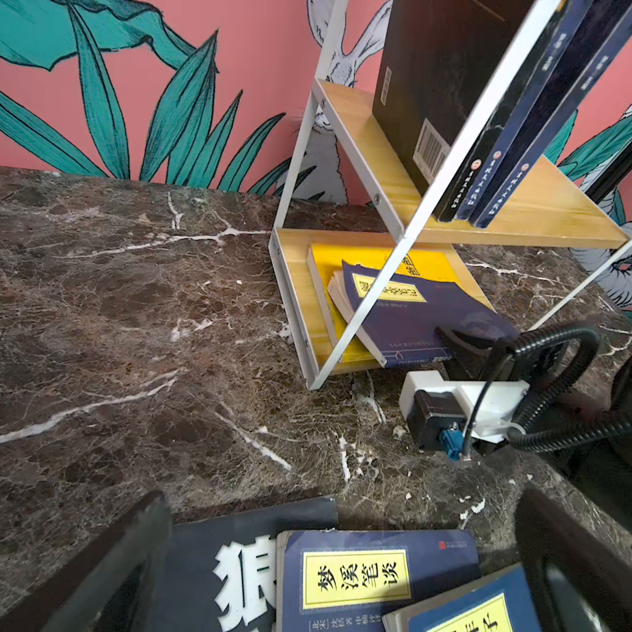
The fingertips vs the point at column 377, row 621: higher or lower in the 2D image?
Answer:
In the 2D image, the fingertips appear higher than the point at column 377, row 621.
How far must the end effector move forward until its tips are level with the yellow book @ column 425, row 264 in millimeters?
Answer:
The yellow book @ column 425, row 264 is 391 mm ahead.
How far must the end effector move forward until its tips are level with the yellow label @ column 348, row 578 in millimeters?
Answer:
The yellow label @ column 348, row 578 is 90 mm ahead.
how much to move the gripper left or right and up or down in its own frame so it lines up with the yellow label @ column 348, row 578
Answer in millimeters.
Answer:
Move 9 mm to the right and 202 mm down.
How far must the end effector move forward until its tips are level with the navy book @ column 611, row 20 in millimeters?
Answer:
The navy book @ column 611, row 20 is 153 mm ahead.
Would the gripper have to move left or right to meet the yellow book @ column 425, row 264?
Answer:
Should be right.
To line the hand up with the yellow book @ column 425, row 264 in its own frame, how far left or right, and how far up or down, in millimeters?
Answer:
The in-plane displacement from the gripper axis to the yellow book @ column 425, row 264 amounts to 122 mm to the right and 82 mm down.
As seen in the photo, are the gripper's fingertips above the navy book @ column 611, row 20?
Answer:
No.
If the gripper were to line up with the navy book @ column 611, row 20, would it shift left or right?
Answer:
Right, judging by the image.
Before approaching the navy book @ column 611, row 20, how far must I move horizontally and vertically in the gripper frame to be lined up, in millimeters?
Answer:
In the gripper's frame, pointing the fingers straight at the navy book @ column 611, row 20 calls for a shift of 138 mm to the right and 127 mm up.
